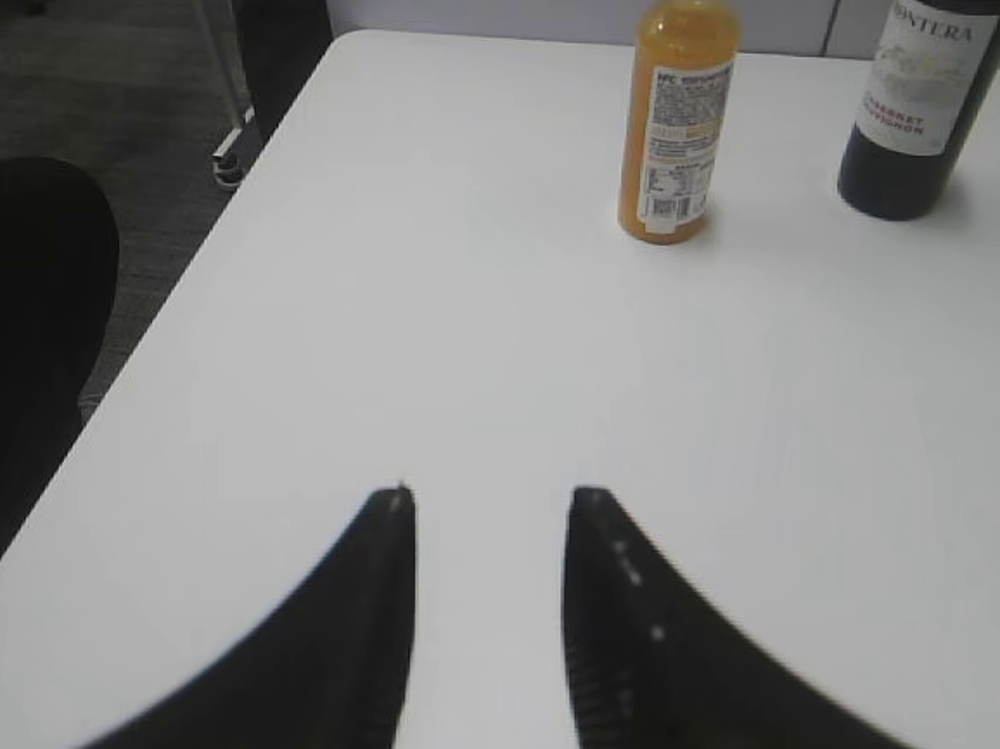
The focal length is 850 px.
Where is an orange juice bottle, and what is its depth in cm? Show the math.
Position in the image: (675, 111)
Opposite edges: (633, 83), (727, 93)
Apparent span = sqrt((727 - 633)**2 + (93 - 83)**2) = 95 px
True span ~ 5.0 cm
Distance from the camera = focal length * true span / apparent span = 850 * 5.0 / 95 = 44.7 cm
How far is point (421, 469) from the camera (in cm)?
40.9
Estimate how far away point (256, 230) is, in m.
0.53
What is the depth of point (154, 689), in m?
0.34
